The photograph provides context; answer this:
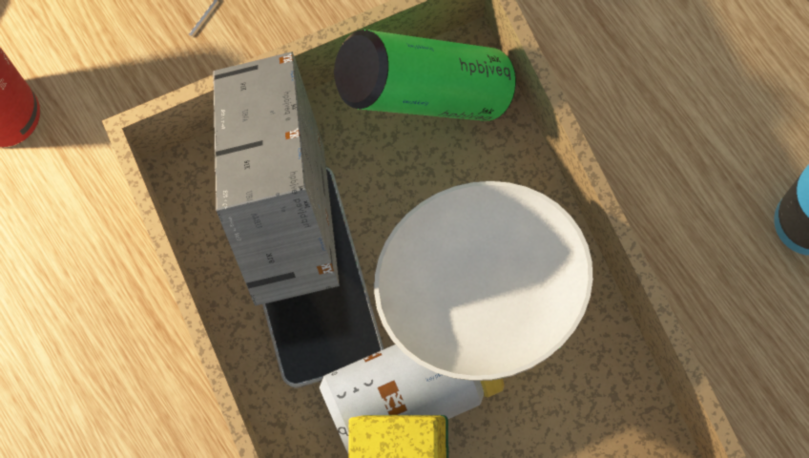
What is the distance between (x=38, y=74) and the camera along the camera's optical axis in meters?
1.126

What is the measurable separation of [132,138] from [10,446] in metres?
0.233

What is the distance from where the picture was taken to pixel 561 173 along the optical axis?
1094 mm

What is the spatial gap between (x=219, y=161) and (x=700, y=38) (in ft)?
1.282

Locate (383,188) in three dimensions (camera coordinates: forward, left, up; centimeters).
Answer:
(109.4, 1.5, 3.0)

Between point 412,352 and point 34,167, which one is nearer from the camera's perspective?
point 412,352

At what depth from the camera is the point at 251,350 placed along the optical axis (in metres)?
1.063

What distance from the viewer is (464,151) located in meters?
1.100

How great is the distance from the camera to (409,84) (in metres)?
0.996

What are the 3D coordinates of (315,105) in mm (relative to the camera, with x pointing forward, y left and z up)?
(1112, 67, 92)

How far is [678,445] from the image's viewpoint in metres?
1.039

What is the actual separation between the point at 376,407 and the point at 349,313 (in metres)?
0.094

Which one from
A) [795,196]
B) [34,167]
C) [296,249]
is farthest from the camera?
[34,167]

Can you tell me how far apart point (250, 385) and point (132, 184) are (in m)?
0.165

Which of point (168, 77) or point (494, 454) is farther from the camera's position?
point (168, 77)

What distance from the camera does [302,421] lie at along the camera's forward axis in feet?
3.442

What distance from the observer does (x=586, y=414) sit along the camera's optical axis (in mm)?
1046
